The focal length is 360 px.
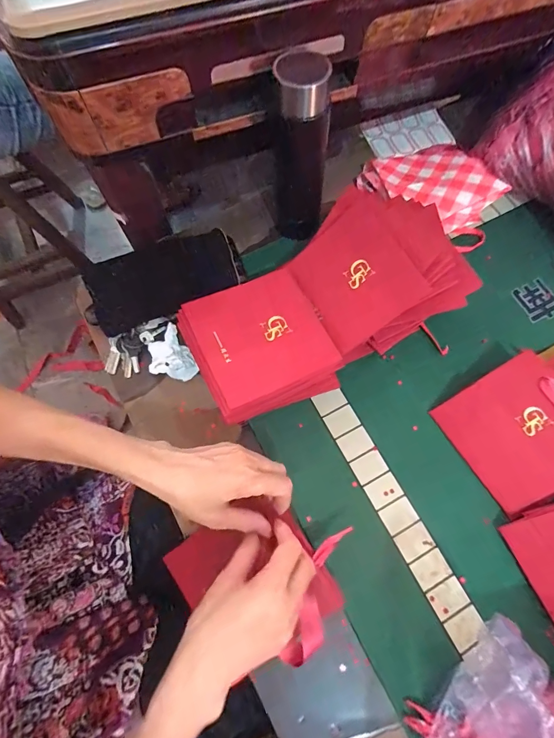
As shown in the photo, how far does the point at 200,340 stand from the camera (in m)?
0.408

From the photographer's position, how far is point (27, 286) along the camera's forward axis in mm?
951

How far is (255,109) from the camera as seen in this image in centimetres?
41.4

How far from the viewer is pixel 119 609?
0.417m

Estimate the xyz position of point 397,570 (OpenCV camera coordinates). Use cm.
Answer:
(13.2, 22.0, 39.8)

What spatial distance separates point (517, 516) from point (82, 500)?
510mm

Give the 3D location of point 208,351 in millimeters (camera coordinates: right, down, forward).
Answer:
(-77, -20, 407)

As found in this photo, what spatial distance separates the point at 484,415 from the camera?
0.435 m

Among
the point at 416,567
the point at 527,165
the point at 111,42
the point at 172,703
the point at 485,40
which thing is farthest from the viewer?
the point at 527,165

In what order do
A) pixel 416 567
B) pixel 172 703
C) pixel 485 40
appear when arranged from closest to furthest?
pixel 172 703, pixel 416 567, pixel 485 40

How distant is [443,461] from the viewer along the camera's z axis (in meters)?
0.445

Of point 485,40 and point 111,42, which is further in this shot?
point 485,40

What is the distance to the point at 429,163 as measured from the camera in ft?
1.751

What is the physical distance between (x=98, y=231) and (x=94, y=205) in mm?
113

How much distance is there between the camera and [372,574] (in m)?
0.400

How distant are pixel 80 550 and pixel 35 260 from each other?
2.597 feet

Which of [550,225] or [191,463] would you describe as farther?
[550,225]

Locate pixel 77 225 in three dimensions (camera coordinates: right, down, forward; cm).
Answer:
(-60.1, -43.2, 109.5)

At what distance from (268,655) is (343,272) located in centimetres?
38.0

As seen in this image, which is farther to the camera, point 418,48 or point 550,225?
point 550,225

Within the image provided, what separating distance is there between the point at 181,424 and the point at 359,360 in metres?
0.244

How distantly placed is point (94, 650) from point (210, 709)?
19.6 centimetres

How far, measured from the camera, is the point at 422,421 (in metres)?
0.456
